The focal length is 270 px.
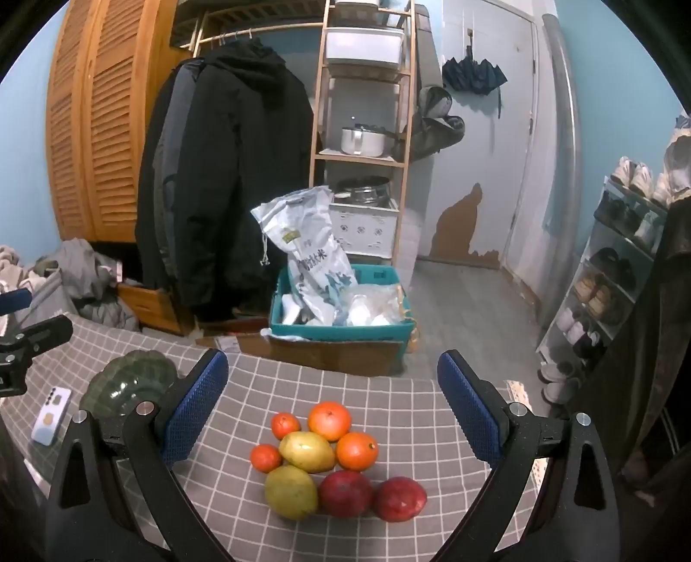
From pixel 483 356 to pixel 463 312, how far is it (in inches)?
12.42

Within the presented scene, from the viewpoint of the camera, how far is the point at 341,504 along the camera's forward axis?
23.7cm

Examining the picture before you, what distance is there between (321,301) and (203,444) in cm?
45.2

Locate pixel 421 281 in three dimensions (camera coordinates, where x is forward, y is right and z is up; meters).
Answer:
(1.514, 0.512, -0.009)

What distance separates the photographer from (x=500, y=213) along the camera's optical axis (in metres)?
1.516

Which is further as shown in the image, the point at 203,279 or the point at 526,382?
the point at 526,382

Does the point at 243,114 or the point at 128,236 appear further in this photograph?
the point at 128,236

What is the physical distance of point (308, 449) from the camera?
0.295m

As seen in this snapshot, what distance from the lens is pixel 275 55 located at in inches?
25.37

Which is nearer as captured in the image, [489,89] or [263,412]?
[263,412]

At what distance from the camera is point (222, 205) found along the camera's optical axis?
0.607 m

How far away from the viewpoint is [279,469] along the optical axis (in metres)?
0.272

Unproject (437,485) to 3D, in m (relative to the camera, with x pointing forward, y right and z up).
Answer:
(0.290, 0.155, -0.309)

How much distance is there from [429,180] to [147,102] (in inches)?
43.71

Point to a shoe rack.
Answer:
(605, 294)

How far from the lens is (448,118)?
694 millimetres

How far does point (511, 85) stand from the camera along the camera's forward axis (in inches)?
41.16

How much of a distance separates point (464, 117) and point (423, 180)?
682 millimetres

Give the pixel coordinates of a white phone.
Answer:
(52, 422)
